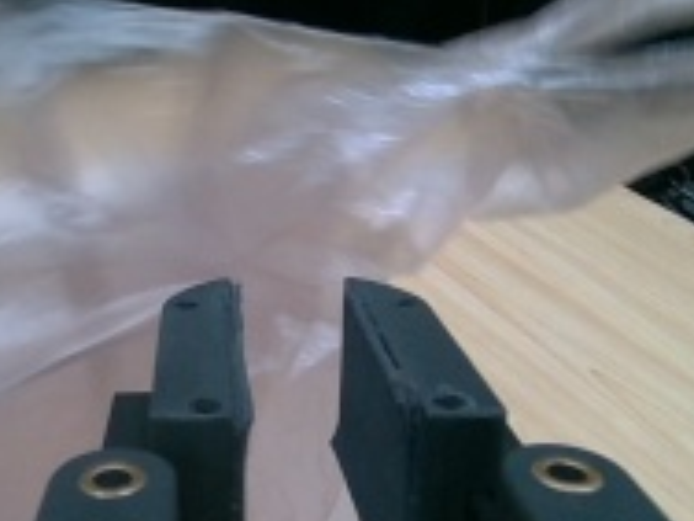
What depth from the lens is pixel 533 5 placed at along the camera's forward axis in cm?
159.7

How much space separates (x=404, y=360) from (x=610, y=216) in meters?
0.492

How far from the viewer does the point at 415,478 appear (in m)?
0.076

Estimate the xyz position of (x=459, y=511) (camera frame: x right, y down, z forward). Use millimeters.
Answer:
(10, 24, 77)

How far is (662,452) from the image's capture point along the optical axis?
37.9 centimetres

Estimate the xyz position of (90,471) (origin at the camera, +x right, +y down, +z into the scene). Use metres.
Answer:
(-0.021, 0.018, 0.064)

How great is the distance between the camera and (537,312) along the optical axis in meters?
0.449

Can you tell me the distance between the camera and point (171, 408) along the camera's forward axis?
0.233 ft

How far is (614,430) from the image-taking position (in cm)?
38.6

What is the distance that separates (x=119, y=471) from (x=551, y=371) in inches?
14.49

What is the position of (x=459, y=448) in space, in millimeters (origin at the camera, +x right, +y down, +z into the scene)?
(10, 17, 76)

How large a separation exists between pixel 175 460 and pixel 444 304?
0.378m

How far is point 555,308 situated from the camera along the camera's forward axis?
0.456 m

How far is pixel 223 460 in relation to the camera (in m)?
0.071

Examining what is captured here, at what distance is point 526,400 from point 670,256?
17.9cm

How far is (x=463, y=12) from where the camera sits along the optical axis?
5.313 ft
